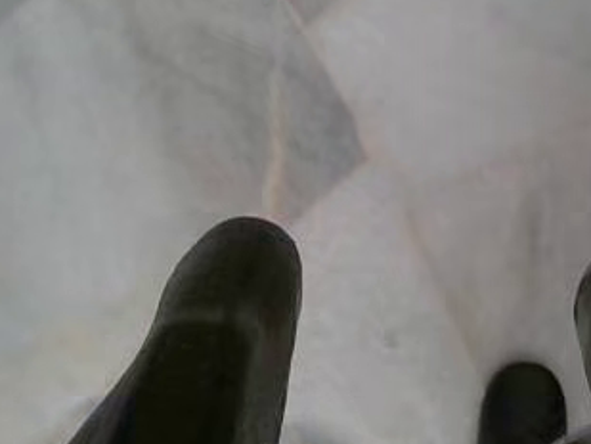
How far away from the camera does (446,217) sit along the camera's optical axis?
65.2 cm

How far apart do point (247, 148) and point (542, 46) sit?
271mm

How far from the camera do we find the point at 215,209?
0.693 metres

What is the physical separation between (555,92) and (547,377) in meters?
0.242

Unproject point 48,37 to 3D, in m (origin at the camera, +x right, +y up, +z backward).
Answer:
(-0.224, 0.169, -0.744)

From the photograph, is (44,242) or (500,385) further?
(44,242)

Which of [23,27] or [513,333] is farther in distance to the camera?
[23,27]

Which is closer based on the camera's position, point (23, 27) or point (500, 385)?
point (500, 385)

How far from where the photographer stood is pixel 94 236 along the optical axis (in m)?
0.714

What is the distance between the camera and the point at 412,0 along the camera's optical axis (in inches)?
26.78

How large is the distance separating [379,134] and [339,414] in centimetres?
24.1

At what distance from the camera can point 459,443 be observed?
0.628 metres

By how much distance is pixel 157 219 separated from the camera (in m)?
0.703

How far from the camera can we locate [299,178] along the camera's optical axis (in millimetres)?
681

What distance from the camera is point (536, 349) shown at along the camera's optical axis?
2.052 ft

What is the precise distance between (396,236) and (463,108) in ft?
0.410

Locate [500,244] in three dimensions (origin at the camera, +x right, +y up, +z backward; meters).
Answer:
(0.172, -0.019, -0.641)

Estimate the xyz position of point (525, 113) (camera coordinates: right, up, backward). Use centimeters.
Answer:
(19.6, 9.3, -65.0)

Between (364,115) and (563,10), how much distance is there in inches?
7.69

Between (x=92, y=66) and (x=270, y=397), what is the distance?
68.9cm

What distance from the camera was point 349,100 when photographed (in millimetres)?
680
